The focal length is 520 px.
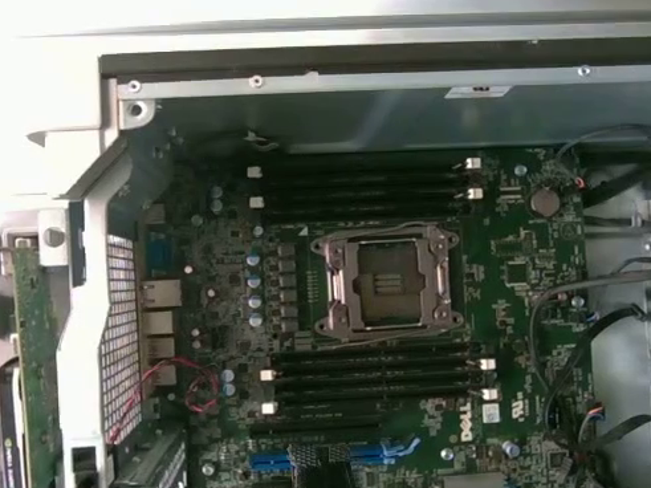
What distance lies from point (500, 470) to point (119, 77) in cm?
34.0

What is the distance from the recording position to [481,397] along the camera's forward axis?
1.192 feet

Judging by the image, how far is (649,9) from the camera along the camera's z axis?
1.354 feet

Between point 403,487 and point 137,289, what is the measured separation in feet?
0.736

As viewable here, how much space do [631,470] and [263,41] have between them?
0.417 m

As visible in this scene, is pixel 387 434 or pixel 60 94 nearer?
pixel 60 94

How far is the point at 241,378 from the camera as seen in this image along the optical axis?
0.351 meters

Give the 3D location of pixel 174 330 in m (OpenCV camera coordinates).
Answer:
(-0.097, 0.056, 0.328)

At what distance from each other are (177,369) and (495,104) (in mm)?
255

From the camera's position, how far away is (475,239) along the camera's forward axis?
14.65 inches

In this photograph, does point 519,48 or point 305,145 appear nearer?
point 519,48

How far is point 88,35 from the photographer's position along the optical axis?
381 mm

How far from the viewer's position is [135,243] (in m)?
0.319

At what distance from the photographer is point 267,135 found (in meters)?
0.318

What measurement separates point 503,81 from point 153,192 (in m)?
0.185

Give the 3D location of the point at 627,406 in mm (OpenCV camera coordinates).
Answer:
(224, 121, 391)

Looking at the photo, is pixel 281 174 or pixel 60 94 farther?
pixel 281 174

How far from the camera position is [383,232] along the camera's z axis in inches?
14.34

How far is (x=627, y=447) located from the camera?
0.386 metres

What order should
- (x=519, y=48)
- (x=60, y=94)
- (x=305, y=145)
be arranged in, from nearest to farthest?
(x=60, y=94), (x=519, y=48), (x=305, y=145)

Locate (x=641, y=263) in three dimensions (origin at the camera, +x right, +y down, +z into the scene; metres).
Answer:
(0.231, 0.014, 0.393)

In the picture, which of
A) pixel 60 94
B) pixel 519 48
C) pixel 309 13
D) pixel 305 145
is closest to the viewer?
pixel 60 94

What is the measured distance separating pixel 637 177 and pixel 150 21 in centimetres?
37.5
